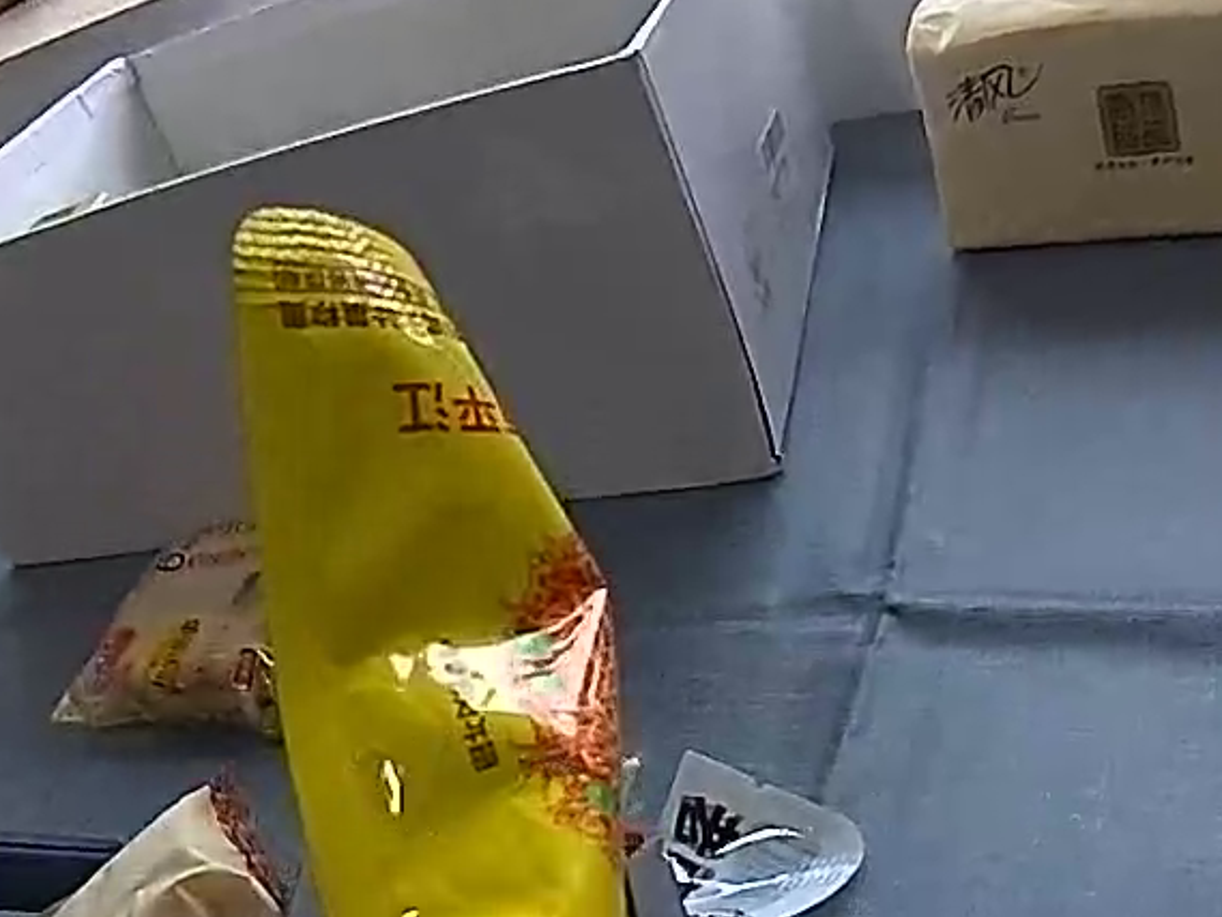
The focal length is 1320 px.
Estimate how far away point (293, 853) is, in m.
0.304
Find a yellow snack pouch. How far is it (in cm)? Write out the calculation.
Location: (443, 621)
Edges: (322, 895), (617, 865)
Size in the image = sqrt((617 - 322)**2 + (895 - 865)**2) = 297 px
Physical size ~ 2.3 cm
Depth = focal length * physical size / size in the image = 1320 * 2.3 / 297 = 10.2 cm
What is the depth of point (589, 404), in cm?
34.5
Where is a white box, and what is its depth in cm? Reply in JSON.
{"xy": [574, 108], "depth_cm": 28.8}
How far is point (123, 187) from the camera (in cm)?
54.4
